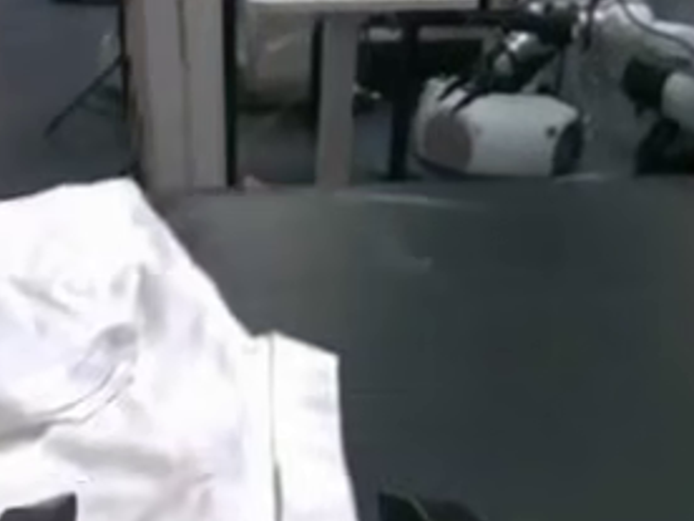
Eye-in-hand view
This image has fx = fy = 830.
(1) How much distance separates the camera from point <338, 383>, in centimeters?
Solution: 38.7 cm
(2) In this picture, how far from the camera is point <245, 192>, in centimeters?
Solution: 58.6 cm
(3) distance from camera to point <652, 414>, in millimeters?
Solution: 387 mm
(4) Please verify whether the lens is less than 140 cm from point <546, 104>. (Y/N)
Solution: N
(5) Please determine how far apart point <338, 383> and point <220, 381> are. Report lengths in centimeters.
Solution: 5.5 cm
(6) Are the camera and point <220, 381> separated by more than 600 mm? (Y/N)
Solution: N
